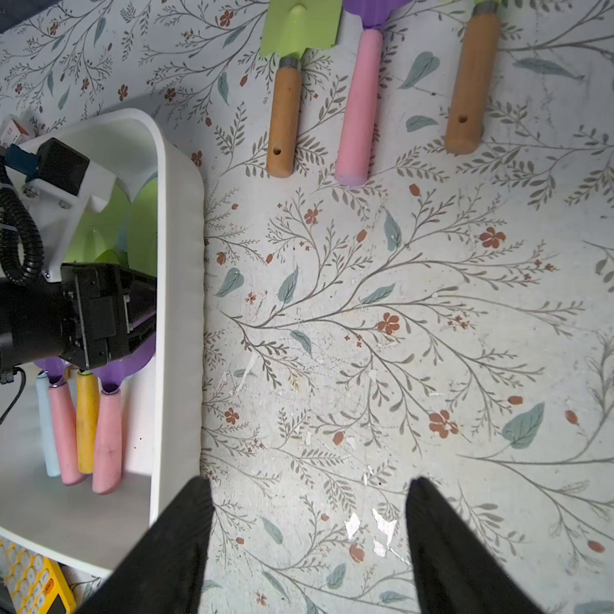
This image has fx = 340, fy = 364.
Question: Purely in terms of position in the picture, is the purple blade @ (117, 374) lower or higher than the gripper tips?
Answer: Higher.

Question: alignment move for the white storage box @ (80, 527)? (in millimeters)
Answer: Left 211 millimetres, down 222 millimetres.

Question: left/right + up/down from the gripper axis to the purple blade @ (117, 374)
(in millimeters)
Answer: Left 182 millimetres, down 111 millimetres.

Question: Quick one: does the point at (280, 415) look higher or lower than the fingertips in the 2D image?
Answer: Higher.

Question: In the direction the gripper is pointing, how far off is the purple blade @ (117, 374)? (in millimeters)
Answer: 194 millimetres.

